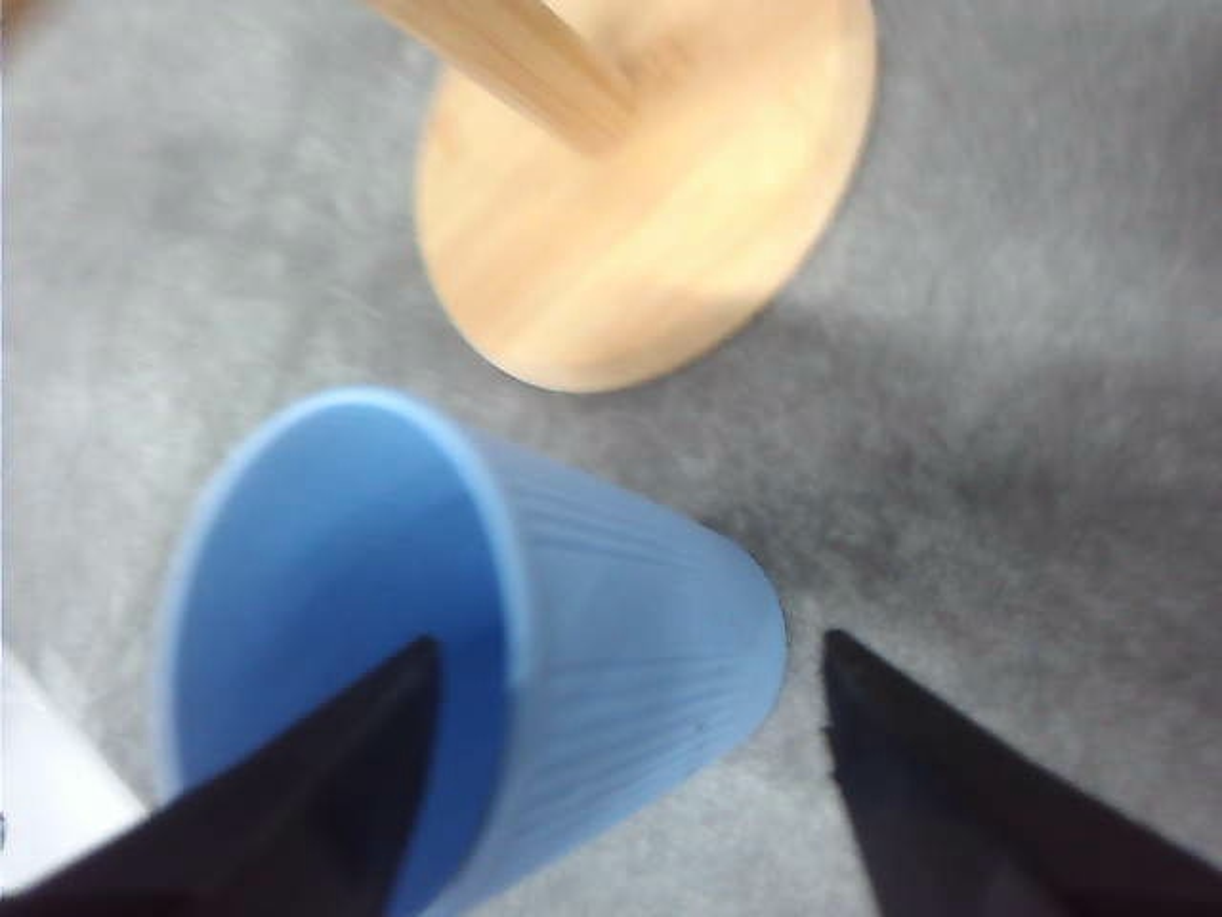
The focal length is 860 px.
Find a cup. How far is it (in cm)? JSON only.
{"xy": [608, 635], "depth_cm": 12.2}
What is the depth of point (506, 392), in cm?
26.2
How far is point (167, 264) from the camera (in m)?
0.390
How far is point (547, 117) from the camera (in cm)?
22.1
